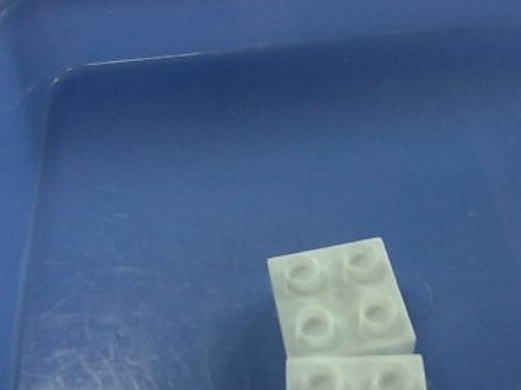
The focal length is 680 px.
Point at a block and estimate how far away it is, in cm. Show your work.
Pixel: (340, 303)
Opposite edges: (279, 317), (400, 293)
Size in the image = √((400 − 279)² + (317 − 293)²) = 123 px
True size ≈ 3.1 cm
Distance = focal length × true size ÷ size in the image = 680 × 3.1 ÷ 123 = 17.1 cm
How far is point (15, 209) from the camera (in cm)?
20.8
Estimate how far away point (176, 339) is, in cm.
18.7
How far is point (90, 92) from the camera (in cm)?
24.8
